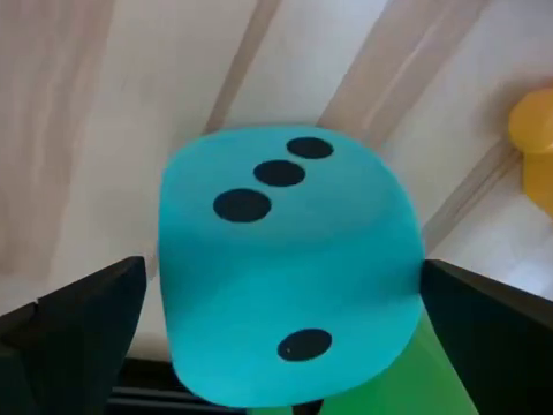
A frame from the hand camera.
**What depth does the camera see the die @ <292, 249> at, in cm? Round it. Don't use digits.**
ten centimetres

